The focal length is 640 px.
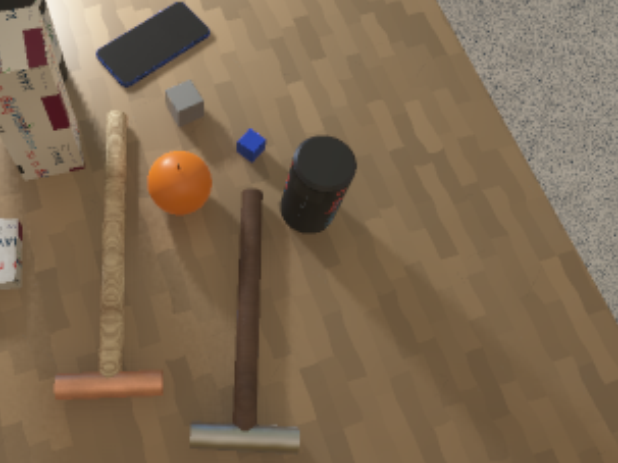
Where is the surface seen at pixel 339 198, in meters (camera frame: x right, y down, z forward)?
(0.031, -0.034, 0.685)

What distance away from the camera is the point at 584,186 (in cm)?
189.2

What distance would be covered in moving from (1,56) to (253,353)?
38.7cm

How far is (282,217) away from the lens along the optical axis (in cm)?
75.8

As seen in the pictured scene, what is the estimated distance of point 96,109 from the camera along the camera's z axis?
2.557 ft

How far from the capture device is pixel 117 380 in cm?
63.4

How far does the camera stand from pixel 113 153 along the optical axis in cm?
73.2

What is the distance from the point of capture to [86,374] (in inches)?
25.04

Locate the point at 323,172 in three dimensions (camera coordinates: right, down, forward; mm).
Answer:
(13, -60, 656)

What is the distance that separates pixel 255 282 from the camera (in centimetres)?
70.2

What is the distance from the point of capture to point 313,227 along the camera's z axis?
738 millimetres

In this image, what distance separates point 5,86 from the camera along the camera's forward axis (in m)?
0.566

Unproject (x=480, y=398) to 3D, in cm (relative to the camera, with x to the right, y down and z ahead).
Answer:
(18.2, 18.1, 71.9)
